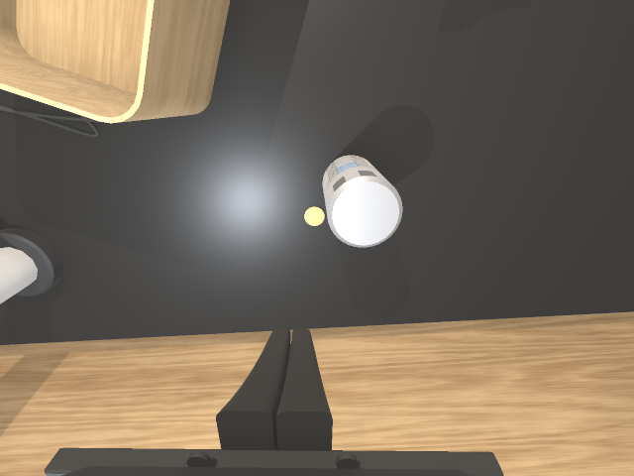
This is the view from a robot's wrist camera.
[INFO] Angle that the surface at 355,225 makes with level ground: 0°
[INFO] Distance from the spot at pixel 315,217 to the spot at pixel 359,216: 13.2 centimetres
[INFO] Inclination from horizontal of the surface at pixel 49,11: 0°
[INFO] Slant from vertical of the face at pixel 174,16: 0°
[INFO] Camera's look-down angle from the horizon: 67°
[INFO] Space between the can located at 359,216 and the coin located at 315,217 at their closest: 1.5 centimetres
